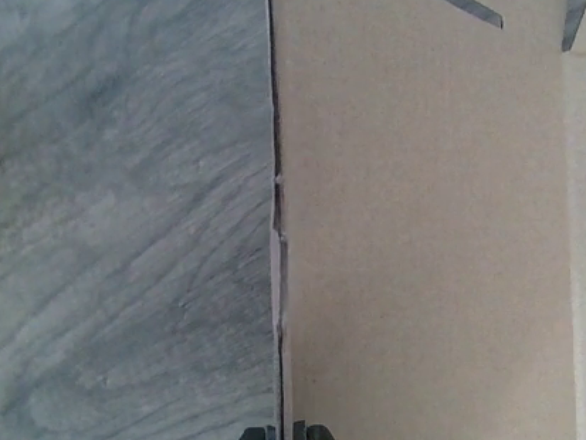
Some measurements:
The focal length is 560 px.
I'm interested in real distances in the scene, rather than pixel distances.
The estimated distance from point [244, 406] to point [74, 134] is 18.3cm.
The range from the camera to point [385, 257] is 14.6cm.
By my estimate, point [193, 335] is 27.5cm from the camera.
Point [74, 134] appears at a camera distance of 32.1cm.
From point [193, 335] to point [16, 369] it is 12.1cm.
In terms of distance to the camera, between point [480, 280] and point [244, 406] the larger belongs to point [244, 406].
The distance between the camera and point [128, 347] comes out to 28.8cm.
